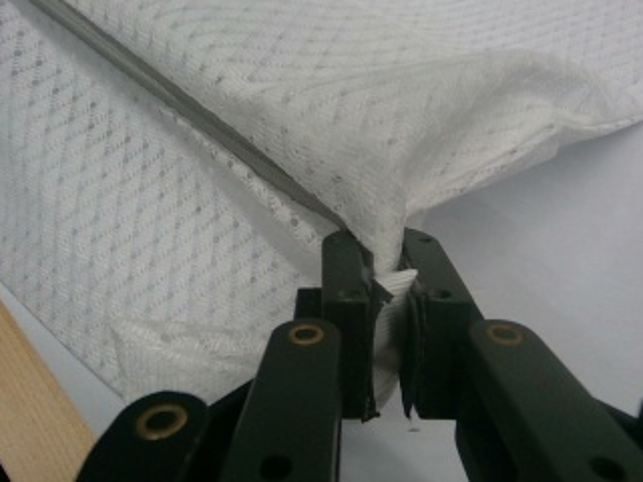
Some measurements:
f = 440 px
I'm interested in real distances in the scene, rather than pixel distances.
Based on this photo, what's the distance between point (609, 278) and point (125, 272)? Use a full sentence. The distance of point (609, 278) from point (125, 272) is about 15.8 centimeters.
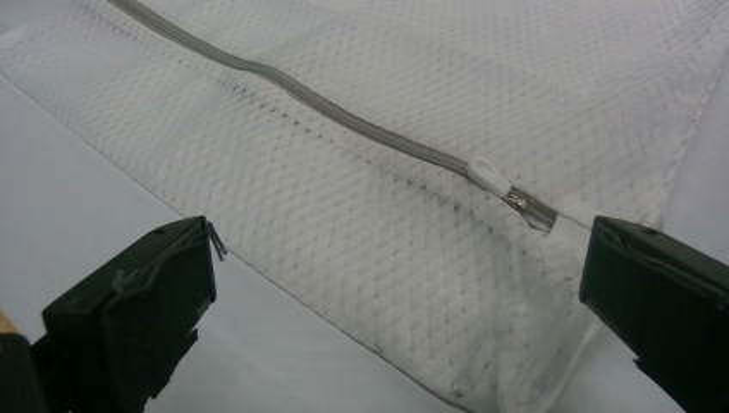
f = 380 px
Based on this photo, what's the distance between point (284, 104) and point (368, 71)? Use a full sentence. The distance of point (284, 104) from point (368, 71) is about 5.4 centimeters.
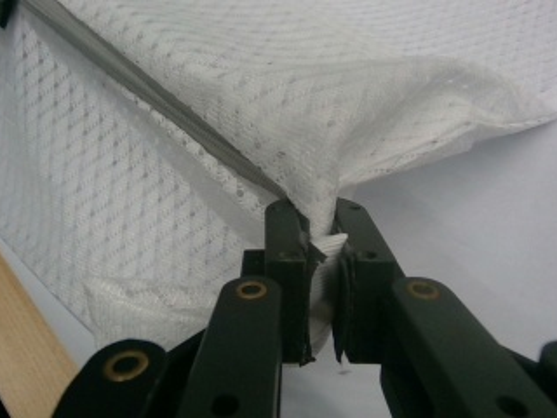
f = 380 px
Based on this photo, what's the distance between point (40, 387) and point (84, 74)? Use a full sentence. The distance of point (40, 387) from point (84, 74) is about 12.0 centimeters.
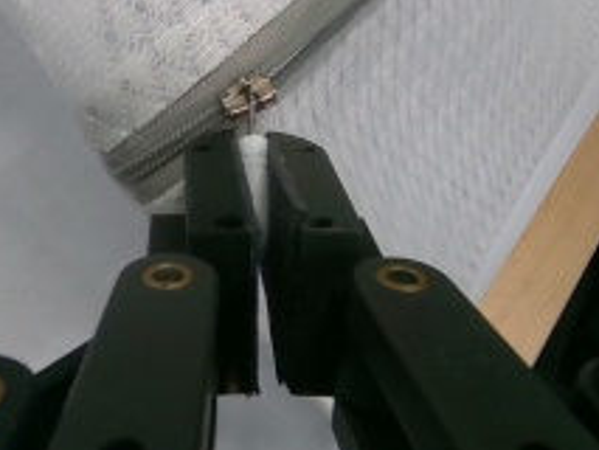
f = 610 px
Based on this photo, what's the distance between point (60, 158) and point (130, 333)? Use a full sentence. The distance of point (60, 158) from point (130, 333) is about 9.3 centimeters.
